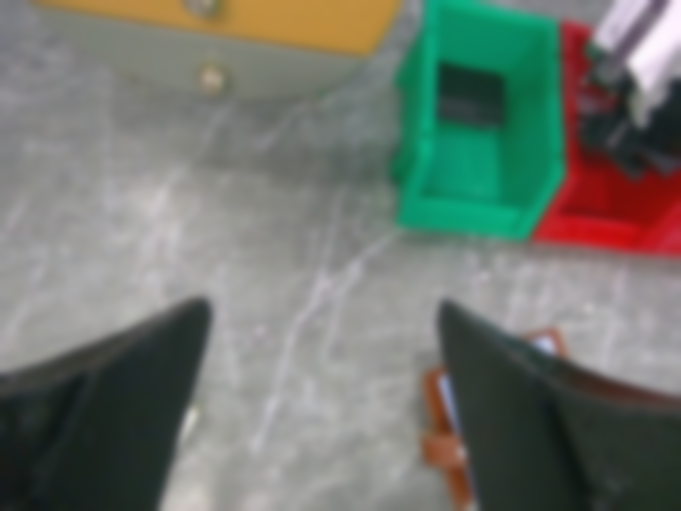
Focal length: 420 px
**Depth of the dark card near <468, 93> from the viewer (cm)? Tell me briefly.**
About 38.9 cm from the camera.

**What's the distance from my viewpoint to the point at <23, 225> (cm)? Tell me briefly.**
The camera is 31.5 cm from the point at <23, 225>.

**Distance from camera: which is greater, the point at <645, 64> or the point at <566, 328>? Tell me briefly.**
The point at <566, 328> lies farther out.

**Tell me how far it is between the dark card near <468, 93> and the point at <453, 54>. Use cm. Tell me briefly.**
I'd say 3.7 cm.

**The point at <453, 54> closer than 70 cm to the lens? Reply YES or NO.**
YES

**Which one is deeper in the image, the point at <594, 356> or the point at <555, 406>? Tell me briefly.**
The point at <594, 356>, by depth.

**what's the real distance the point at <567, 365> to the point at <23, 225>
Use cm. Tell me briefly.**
They're about 37.1 cm apart.

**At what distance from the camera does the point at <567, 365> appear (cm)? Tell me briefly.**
Somewhere near 9.1 cm.

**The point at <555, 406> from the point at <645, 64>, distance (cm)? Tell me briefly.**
~25.3 cm

